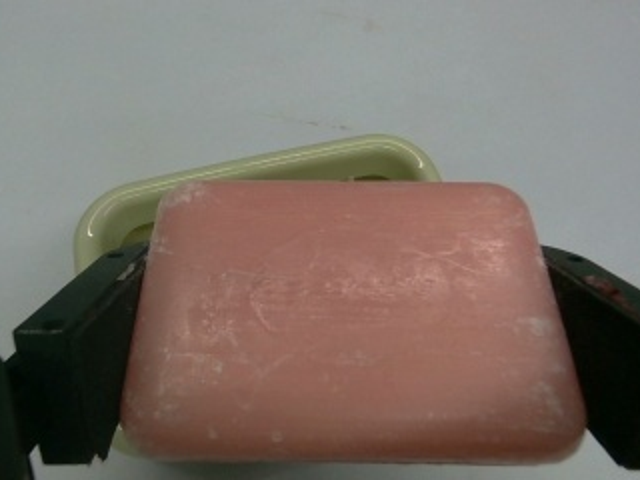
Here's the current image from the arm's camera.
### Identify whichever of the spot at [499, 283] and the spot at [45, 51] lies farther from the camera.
Checking the spot at [499, 283] against the spot at [45, 51], the farther from the camera turns out to be the spot at [45, 51].

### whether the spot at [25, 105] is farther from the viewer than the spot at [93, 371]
yes

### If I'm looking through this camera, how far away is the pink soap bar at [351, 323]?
The distance between the lens and the pink soap bar at [351, 323] is 73 millimetres.

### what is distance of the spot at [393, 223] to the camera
The range from the camera to the spot at [393, 223] is 82 millimetres.

